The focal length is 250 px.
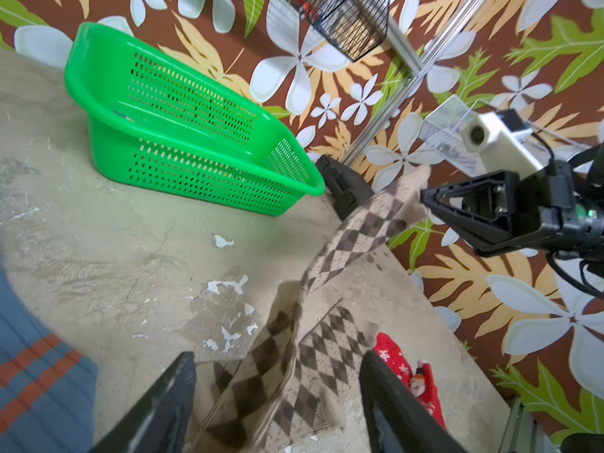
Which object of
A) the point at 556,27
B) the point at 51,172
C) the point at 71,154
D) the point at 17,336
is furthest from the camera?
the point at 556,27

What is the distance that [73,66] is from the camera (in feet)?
0.755

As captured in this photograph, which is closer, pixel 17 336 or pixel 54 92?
pixel 17 336

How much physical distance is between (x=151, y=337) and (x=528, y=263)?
74.4 cm

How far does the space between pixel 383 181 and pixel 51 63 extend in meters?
0.840

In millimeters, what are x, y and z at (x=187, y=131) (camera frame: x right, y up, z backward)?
(-222, 171, -472)

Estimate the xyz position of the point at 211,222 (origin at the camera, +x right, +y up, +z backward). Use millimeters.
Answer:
(-133, 5, -358)

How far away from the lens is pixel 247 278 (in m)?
0.331

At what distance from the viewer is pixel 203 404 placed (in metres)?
0.205

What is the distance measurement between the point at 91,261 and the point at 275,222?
0.932 ft

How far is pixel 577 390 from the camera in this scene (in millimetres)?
544

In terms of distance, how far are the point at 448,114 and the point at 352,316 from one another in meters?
0.557

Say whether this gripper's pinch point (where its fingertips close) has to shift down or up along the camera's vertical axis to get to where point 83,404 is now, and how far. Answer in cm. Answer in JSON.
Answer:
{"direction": "down", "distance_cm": 5.5}

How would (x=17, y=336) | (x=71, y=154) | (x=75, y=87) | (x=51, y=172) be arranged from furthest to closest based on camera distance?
(x=71, y=154) → (x=51, y=172) → (x=75, y=87) → (x=17, y=336)

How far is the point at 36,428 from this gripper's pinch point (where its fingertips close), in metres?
0.158

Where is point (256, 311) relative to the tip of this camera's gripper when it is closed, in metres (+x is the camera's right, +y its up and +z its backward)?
(-0.048, -0.047, -0.210)

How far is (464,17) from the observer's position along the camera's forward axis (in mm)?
725

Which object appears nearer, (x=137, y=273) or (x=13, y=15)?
(x=137, y=273)

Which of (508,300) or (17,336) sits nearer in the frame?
(17,336)

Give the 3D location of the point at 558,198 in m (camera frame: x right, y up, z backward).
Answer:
(0.210, 0.022, -0.228)

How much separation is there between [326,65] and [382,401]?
2.346 feet

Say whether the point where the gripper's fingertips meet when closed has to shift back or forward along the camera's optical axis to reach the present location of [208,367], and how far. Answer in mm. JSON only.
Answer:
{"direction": "forward", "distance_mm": 131}

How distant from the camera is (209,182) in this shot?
0.340 m

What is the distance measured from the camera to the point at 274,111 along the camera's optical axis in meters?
0.667

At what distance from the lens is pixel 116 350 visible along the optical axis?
0.191m

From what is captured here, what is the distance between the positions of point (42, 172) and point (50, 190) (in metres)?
0.026

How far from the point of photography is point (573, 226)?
221 mm
